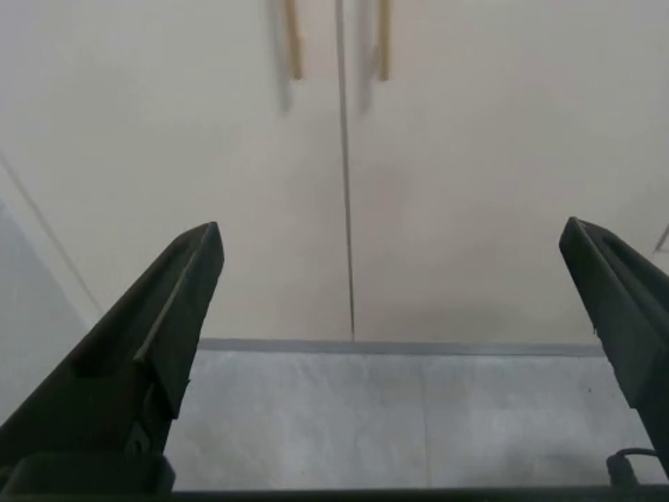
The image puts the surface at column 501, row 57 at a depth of 396 millimetres.
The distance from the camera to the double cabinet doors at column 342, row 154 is 475 millimetres.
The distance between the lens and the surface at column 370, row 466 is 683 millimetres.
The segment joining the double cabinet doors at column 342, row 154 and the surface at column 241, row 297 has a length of 272 millimetres.
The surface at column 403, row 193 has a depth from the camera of 502 millimetres.
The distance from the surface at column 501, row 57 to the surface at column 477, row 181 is 132 millimetres.
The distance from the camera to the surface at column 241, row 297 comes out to 642 millimetres.
